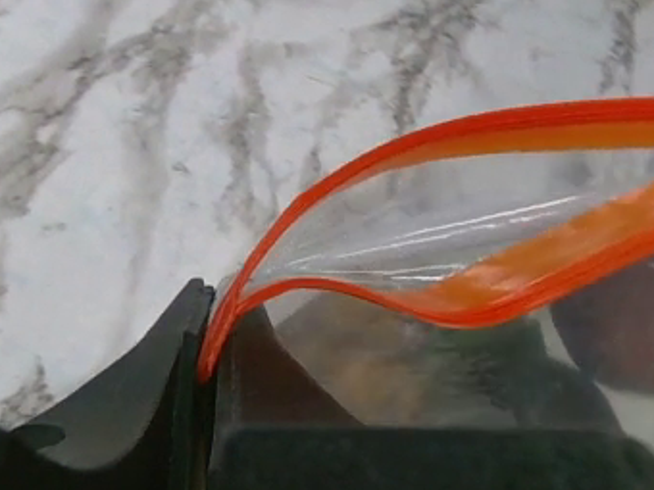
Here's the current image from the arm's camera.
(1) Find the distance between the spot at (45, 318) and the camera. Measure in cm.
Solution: 37.3
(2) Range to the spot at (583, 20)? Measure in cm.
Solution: 54.9
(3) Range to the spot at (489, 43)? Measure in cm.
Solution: 52.0
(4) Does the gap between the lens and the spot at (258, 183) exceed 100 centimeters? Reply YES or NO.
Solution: NO
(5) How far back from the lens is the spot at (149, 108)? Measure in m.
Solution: 0.436
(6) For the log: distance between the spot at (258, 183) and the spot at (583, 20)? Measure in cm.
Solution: 28.0
